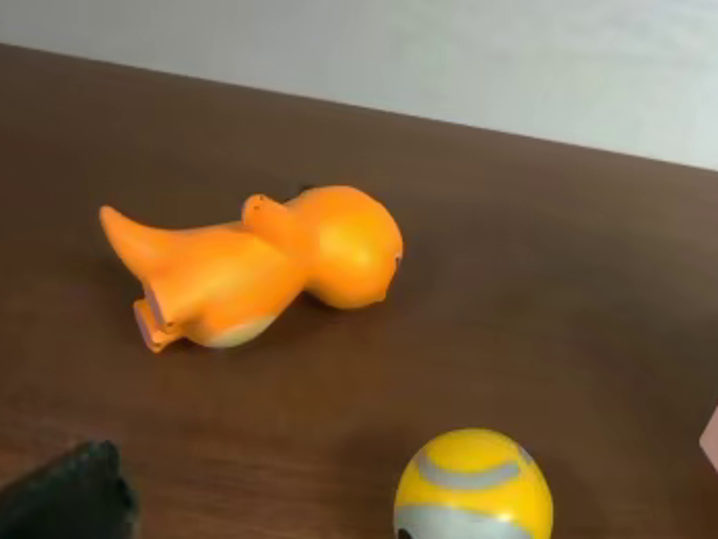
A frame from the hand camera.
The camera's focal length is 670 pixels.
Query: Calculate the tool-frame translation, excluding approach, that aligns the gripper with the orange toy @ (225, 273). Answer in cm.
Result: 10.4 to the left / 7.8 down
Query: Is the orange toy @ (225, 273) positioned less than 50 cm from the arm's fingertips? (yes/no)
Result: yes
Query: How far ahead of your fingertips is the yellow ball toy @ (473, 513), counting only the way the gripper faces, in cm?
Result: 9.0
